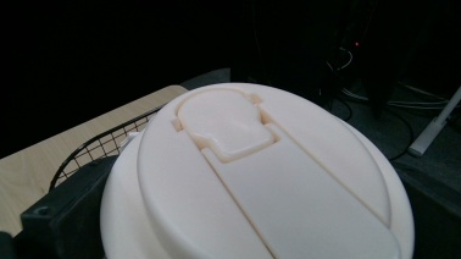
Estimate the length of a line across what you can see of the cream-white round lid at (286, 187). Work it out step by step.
Physical size ~ 8.2 cm
Opposite edges: (106, 186), (403, 189)
Apparent size = sqrt((403 - 106)**2 + (189 - 186)**2) = 297 px
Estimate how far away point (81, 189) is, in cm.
6.9
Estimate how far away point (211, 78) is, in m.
1.837
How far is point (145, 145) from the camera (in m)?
0.074
